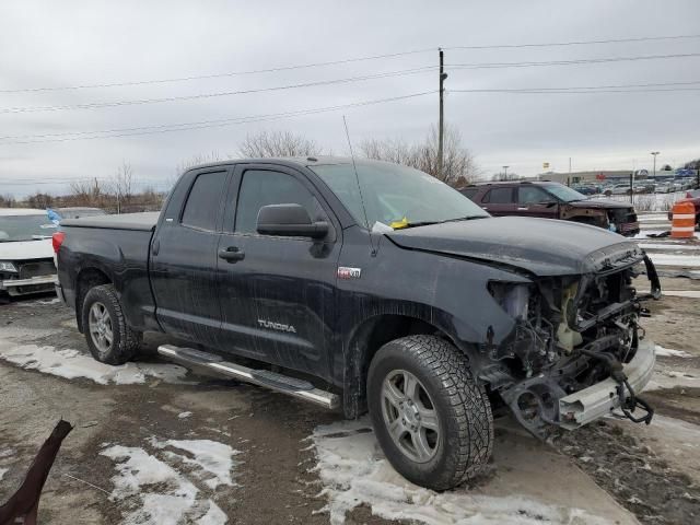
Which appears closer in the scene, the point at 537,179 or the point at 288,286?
the point at 288,286

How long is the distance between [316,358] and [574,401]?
1.57m

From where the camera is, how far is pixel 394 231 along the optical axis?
3.39m

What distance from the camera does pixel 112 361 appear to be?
18.3 feet

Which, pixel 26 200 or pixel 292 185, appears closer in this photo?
pixel 292 185

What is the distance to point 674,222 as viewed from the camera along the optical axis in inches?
608

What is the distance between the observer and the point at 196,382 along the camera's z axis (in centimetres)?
514

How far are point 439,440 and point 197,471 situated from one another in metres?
1.50

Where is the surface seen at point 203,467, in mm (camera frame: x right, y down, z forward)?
(-900, 1264, 3486)

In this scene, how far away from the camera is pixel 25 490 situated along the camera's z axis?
2516 mm

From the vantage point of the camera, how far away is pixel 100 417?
436 centimetres

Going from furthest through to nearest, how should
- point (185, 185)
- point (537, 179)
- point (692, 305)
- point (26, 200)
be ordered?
point (26, 200) → point (537, 179) → point (692, 305) → point (185, 185)

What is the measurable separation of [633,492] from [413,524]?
1.23 metres

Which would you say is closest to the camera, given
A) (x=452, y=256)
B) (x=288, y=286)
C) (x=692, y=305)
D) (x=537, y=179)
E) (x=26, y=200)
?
(x=452, y=256)

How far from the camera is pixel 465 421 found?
287cm

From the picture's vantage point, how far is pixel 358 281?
3344 mm

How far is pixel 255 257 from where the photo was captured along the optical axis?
3.98 m

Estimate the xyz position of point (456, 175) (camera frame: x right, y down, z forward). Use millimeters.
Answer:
(6450, -5259, 34219)

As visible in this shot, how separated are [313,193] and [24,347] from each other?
470 cm

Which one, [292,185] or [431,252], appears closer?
[431,252]

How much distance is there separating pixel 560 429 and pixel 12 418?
402 cm

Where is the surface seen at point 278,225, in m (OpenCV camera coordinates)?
(-0.44, -0.23, 3.48)

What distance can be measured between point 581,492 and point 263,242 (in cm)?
250
